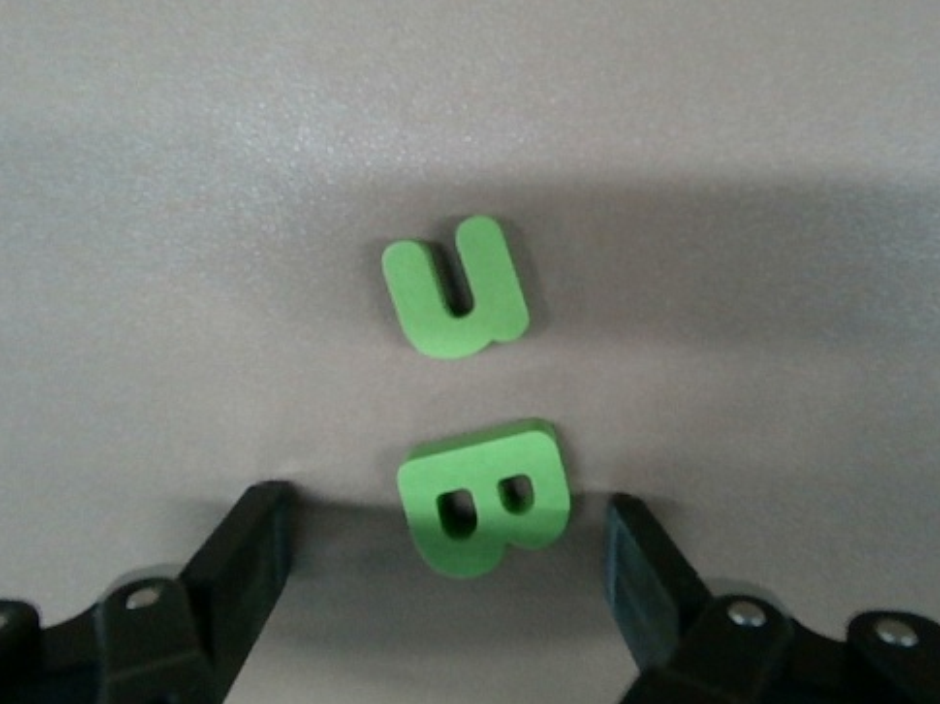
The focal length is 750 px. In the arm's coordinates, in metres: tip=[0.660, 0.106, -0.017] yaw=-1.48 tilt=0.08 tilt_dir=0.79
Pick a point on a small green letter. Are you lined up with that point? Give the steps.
Small green letter: pixel (489, 489)
Going straight down, the gripper lands at: (451, 538)
Error right in the image ≈ 0.011 m
Error up in the image ≈ 0.018 m
Image right, in the arm's axes = (cos(yaw), sin(yaw)) = (cos(-1.48), sin(-1.48)) = (0.091, -0.996)
Image up, in the arm's axes = (-sin(yaw), cos(yaw)) = (0.996, 0.091)
Move = error right × image right + error up × image up = 0.011 × (0.091, -0.996) + 0.018 × (0.996, 0.091) = (0.019, -0.009) m
Target = tip + move = (0.660, 0.106) + (0.019, -0.009) = (0.679, 0.097) m
Length of the move = √(0.019² + (-0.009)²) = 0.021 m
Lined up (within 0.02 m)? 0.021 ≥ 0.02, so no
